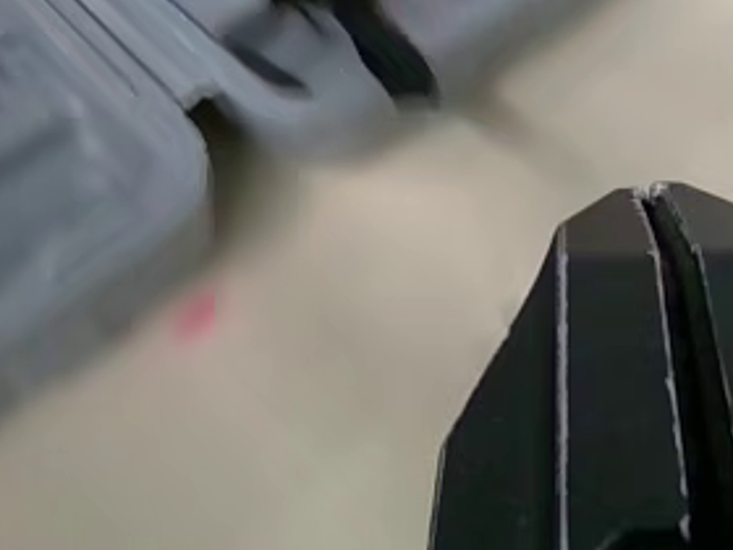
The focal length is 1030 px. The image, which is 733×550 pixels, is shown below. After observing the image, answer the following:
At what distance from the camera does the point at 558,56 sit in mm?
189

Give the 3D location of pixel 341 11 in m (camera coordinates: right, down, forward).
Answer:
(-0.005, -0.047, 0.181)

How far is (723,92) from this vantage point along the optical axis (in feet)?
0.605

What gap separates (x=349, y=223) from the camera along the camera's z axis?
17.4cm

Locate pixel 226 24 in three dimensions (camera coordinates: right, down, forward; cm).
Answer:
(-2.4, -4.4, 18.1)

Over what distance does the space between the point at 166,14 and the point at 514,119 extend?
6.3 centimetres

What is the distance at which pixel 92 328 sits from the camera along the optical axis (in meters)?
0.161

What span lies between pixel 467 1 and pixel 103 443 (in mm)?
99

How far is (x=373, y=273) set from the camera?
17.0 cm

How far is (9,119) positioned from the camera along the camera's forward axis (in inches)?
7.02

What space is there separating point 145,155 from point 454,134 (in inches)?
2.06

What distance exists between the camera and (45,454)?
0.160 metres

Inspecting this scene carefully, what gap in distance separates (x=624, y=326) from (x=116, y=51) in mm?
131

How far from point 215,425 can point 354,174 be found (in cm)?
4.8

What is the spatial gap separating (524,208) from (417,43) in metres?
0.034

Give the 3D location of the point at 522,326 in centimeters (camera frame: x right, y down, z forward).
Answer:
(1.1, 0.4, 7.4)

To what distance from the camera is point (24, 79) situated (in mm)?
181

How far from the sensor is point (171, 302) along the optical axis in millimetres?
170
